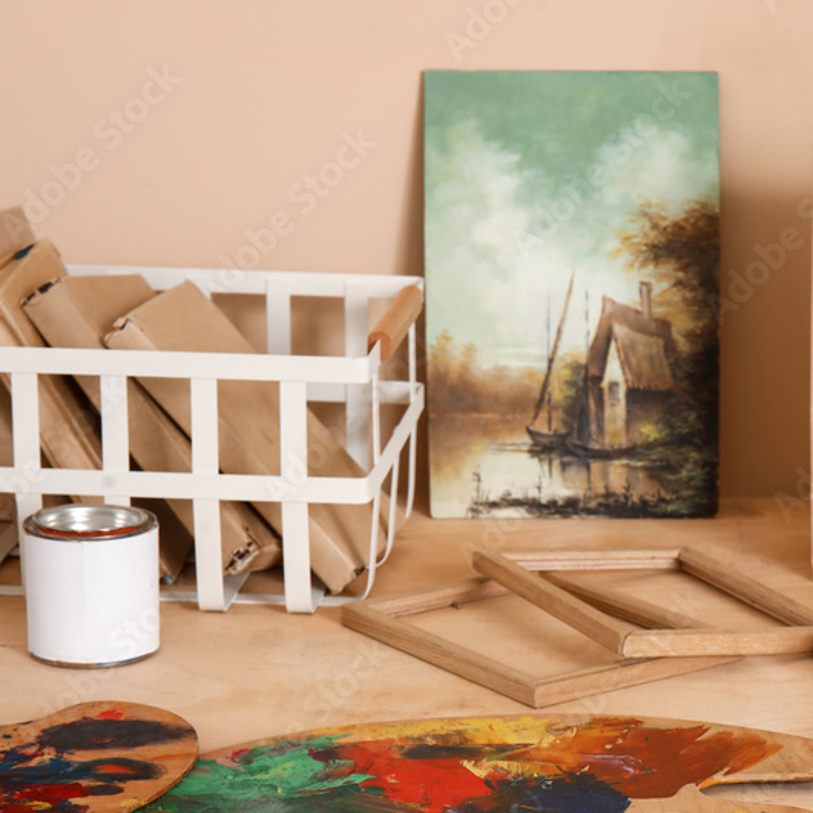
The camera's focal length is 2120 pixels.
Question: Not the length, the width: how wide is the paint can with white label at (91, 583)?
A) 26 mm
B) 73 mm
C) 43 mm
Answer: B) 73 mm

Question: Determine the distance from the metal can lid at (89, 522) to the paint can with white label at (91, 583).
A) 77 mm
B) 53 mm
Answer: B) 53 mm

Question: What length does the metal can lid at (89, 522) have?
A) 36 mm
B) 75 mm
Answer: B) 75 mm

